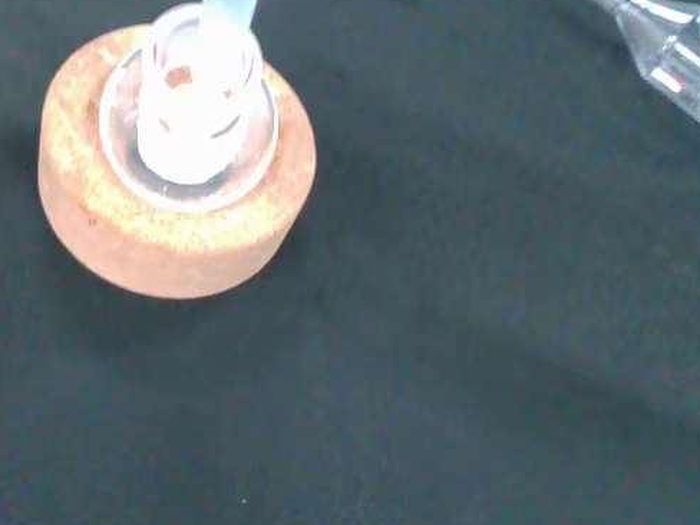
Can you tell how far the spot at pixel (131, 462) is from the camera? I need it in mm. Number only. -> 233
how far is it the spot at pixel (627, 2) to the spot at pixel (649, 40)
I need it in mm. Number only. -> 19
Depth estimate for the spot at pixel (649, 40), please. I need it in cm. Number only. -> 37.4
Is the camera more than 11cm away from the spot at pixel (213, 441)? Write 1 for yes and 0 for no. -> 1
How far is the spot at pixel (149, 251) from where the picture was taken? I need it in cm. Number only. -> 23.4
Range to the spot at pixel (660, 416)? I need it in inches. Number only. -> 11.9
